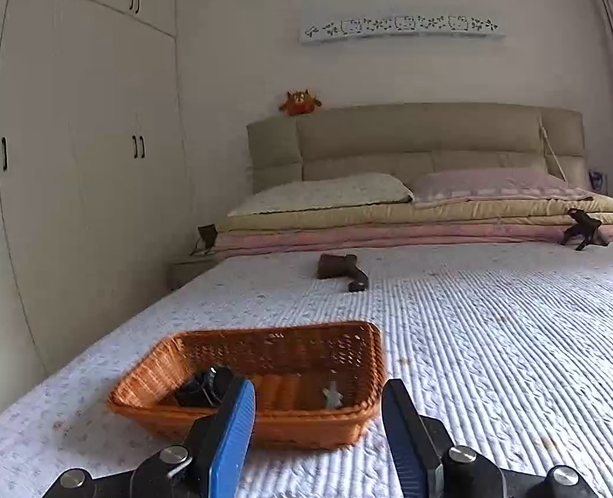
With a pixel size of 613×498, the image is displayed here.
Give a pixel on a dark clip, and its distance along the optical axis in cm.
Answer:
(583, 230), 99.3 cm

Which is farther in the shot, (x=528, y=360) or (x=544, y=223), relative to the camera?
(x=544, y=223)

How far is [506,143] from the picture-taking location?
160.5 centimetres

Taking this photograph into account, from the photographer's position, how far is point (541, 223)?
1116 mm

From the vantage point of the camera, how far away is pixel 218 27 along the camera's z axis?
193.6 centimetres

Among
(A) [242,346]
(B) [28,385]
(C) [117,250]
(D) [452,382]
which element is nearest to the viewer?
(D) [452,382]

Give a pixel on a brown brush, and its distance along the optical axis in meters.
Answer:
(342,269), 0.923 meters

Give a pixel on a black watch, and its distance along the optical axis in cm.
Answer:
[204,388], 34.8 cm

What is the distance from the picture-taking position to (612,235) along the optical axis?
3.275 ft

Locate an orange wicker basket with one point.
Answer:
(146, 402)

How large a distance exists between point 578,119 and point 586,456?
2.030m

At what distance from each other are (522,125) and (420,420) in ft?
6.513

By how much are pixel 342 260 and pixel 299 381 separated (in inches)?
23.57

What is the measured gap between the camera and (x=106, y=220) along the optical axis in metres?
1.495

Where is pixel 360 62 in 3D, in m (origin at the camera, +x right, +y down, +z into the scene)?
(0.291, -1.062, 1.816)

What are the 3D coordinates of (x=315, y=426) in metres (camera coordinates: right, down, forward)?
(0.006, 0.142, 0.264)

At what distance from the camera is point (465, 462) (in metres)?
0.070

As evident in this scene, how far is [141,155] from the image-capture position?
175.3 centimetres

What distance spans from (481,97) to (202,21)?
5.821ft

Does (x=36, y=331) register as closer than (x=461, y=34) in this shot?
Yes

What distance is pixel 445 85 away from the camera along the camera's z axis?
173.2 centimetres
